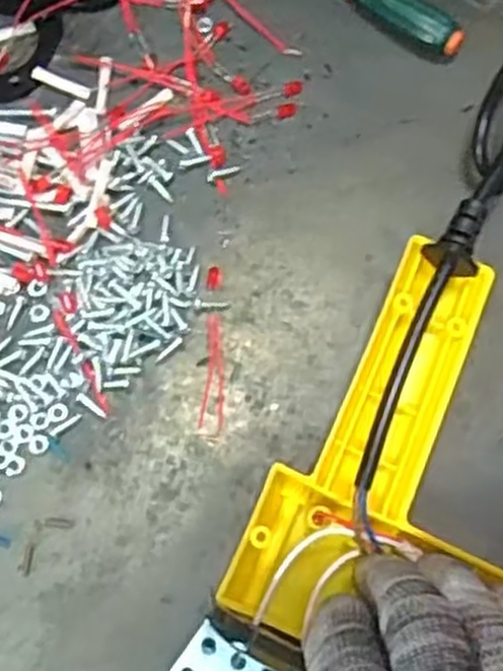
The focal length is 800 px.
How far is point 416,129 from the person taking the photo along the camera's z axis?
0.35 meters

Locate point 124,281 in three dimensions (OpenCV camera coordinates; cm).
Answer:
(-5.1, -2.2, 31.5)

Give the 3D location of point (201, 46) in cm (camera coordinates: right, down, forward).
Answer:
(-2.2, -12.8, 34.5)

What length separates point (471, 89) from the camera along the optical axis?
0.35 m

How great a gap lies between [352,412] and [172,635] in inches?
3.89

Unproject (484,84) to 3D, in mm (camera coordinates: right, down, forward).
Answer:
(104, -112, 355)

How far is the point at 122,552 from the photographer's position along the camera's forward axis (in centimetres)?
29.3

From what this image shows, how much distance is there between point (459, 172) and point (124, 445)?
181mm

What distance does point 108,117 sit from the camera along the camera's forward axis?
33.4cm

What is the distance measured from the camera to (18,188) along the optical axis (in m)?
0.32

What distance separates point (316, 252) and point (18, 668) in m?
0.19

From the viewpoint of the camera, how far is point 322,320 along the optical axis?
32.1 cm

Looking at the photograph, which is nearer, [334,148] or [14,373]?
[14,373]

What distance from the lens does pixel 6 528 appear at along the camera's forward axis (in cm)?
29.3

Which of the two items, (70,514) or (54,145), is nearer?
(70,514)

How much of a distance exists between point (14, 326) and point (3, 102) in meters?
0.10

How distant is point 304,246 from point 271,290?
24 mm

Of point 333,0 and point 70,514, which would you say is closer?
point 70,514

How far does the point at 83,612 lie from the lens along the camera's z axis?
287mm

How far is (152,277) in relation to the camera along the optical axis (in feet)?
1.04

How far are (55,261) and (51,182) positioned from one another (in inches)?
1.37
